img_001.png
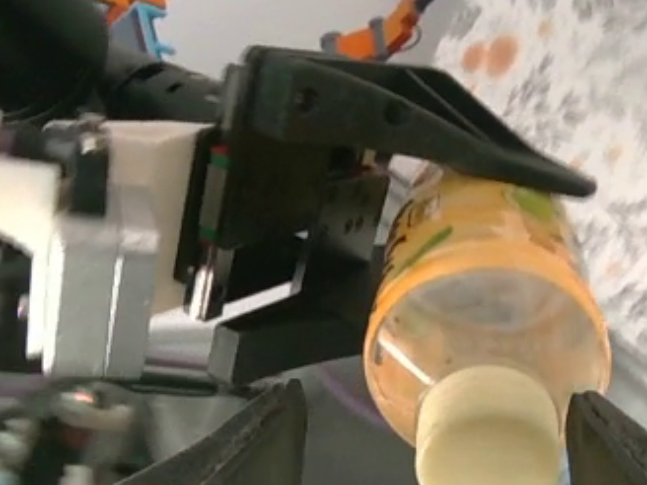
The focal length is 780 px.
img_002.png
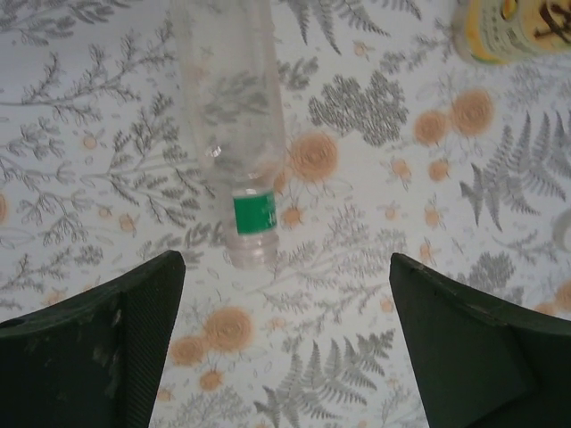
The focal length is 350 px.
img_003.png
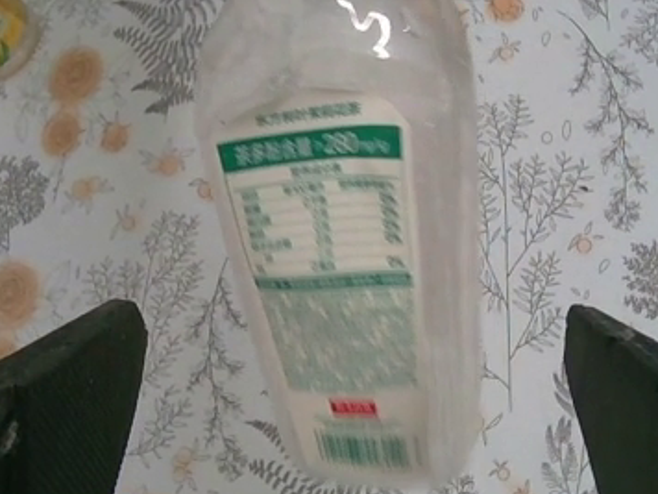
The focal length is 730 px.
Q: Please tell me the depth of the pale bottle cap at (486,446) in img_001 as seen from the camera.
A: 15.0 cm.
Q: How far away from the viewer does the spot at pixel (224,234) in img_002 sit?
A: 29.7 cm.
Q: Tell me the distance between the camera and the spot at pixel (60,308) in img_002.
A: 8.6 cm.
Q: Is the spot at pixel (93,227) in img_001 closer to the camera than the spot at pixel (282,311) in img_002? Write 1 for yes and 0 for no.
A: 1
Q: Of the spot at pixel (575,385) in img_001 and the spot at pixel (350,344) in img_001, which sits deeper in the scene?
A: The spot at pixel (350,344) in img_001.
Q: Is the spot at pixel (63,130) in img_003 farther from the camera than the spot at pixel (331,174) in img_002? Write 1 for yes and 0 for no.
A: 1
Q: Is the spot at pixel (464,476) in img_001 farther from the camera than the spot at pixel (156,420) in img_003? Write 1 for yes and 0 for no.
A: 0
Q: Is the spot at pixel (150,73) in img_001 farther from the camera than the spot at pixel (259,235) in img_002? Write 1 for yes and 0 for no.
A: 1
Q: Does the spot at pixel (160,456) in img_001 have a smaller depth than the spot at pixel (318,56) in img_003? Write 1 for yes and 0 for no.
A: 0
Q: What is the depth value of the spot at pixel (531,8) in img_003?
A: 41.0 cm.
